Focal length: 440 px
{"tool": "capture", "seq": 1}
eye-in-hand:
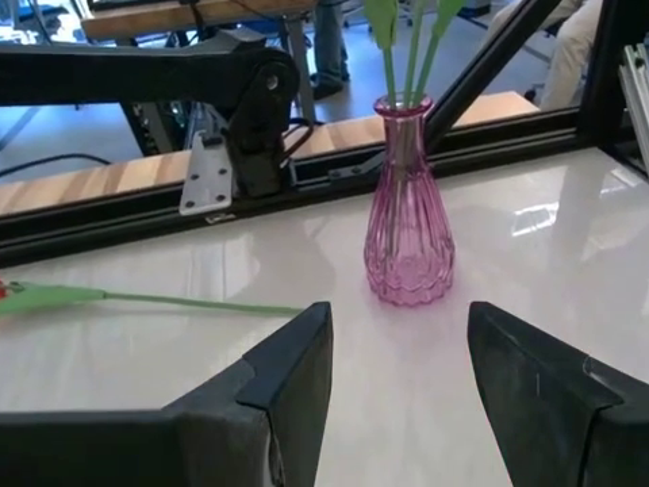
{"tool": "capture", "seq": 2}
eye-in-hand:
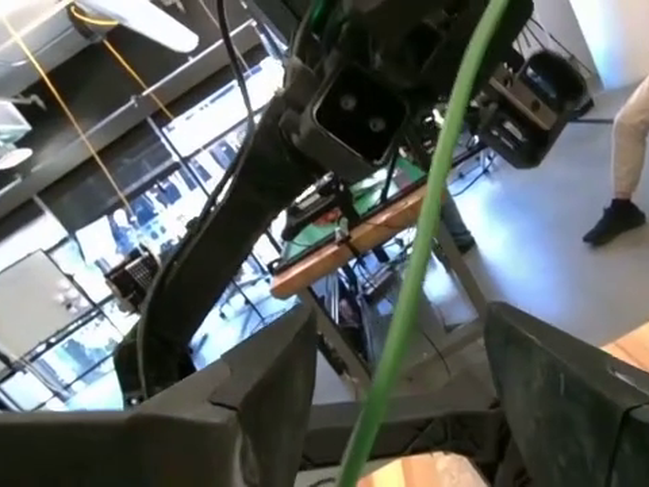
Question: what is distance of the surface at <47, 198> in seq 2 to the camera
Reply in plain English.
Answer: Roughly 4275 millimetres from the viewpoint.

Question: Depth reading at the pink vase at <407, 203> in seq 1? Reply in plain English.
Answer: Maybe 278 millimetres.

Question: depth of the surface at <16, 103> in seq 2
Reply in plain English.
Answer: Somewhere near 4118 millimetres.

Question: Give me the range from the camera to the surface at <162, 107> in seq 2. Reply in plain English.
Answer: It's 3987 millimetres away.

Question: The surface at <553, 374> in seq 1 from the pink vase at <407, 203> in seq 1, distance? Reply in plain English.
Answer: Around 218 millimetres.

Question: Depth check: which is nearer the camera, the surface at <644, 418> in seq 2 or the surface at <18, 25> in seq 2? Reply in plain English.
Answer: Closer: the surface at <644, 418> in seq 2

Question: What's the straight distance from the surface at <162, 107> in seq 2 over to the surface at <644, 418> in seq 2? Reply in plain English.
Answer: It's about 4371 millimetres.

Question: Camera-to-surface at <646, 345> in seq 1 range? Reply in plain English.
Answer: Approximately 264 millimetres.

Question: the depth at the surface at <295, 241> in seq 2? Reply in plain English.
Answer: It's roughly 1947 millimetres from the lens.

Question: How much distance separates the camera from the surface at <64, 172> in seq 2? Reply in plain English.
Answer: The surface at <64, 172> in seq 2 sits about 4206 millimetres away.

